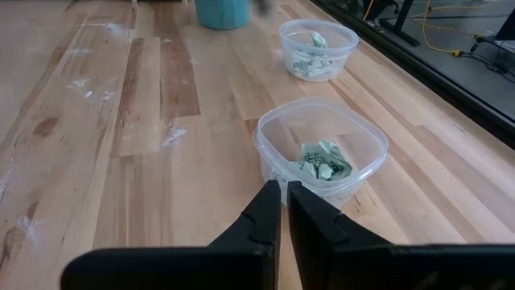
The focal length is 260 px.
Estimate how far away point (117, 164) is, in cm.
23.0
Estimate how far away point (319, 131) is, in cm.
28.3
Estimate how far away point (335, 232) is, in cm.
6.4
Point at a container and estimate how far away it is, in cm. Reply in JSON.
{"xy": [326, 59], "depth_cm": 32.9}
